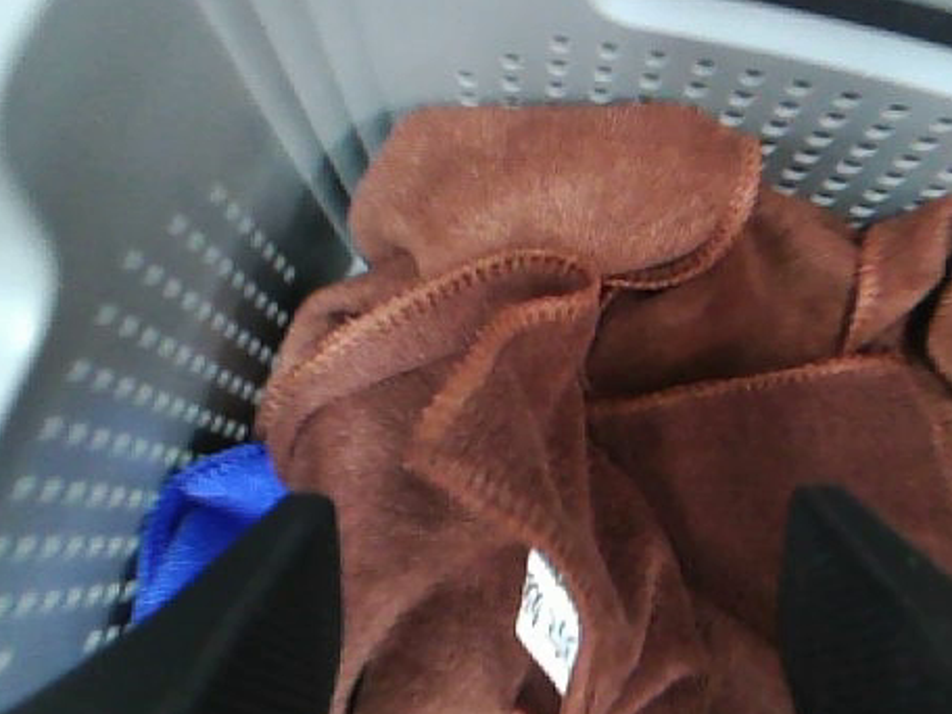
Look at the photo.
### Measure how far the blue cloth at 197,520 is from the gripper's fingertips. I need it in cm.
approx. 13.8 cm

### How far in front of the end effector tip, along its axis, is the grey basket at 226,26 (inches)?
approx. 3.3 in

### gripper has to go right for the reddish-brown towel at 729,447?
yes

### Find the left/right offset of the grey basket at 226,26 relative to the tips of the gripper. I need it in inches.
2.2 in left

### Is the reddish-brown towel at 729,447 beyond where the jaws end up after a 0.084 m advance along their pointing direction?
yes

